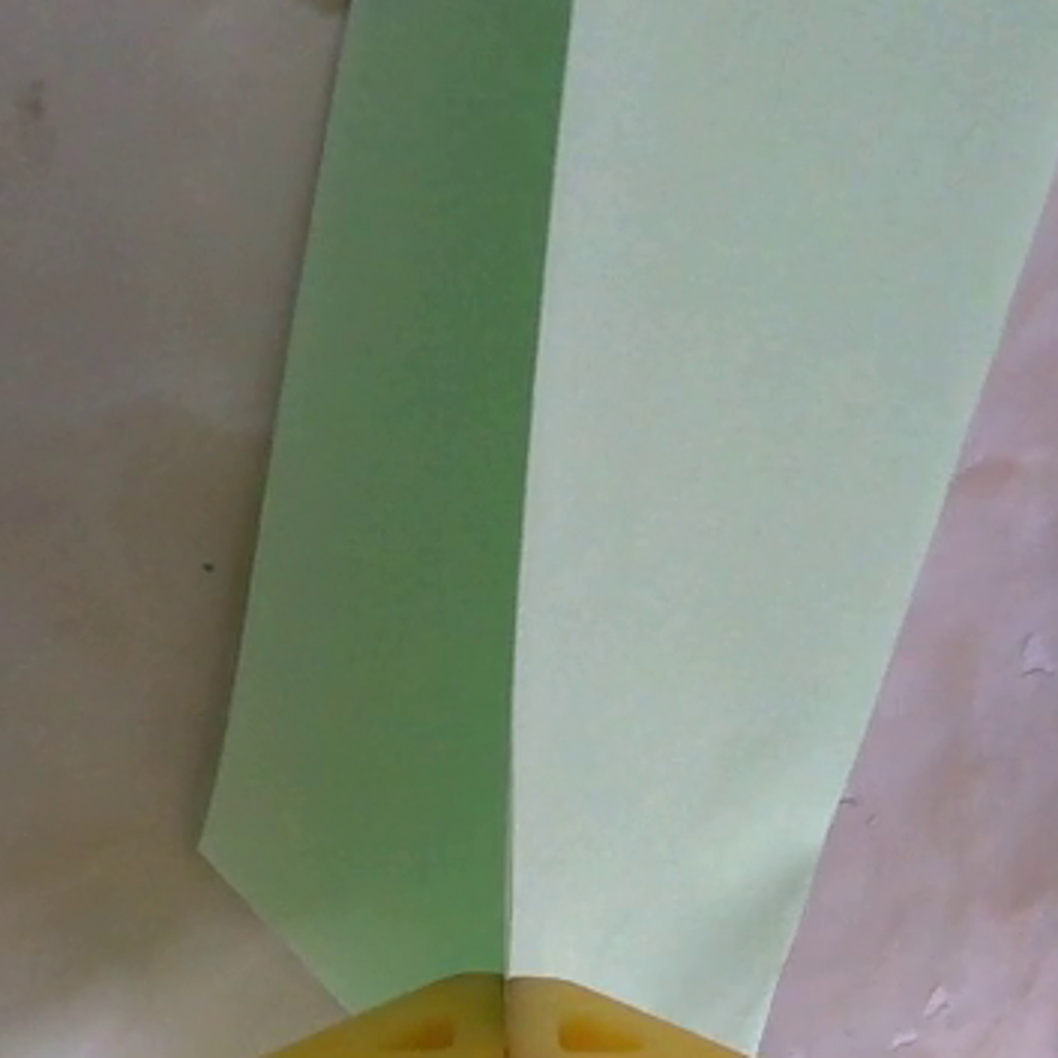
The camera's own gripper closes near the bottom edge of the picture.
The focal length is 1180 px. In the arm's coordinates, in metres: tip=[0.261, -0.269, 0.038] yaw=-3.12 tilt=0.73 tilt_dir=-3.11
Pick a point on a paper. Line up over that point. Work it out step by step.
Paper: pixel (663, 418)
Spot straight below the gripper: (335, 890)
Error right in the image ≈ 0.036 m
Error up in the image ≈ 0.039 m
Image right, in the arm's axes = (cos(yaw), sin(yaw)) = (cos(-3.12), sin(-3.12)) = (-1.000, -0.022)
Image up, in the arm's axes = (-sin(yaw), cos(yaw)) = (0.022, -1.000)
Move = error right × image right + error up × image up = 0.036 × (-1.000, -0.022) + 0.039 × (0.022, -1.000) = (-0.035, -0.040) m
New position = tip + move = (0.261, -0.269) + (-0.035, -0.040) = (0.226, -0.309) m
Length of the move = √((-0.035)² + (-0.040)²) = 0.053 m
Lined up before the move (within 0.02 m)? 0.053 ≥ 0.02, so no
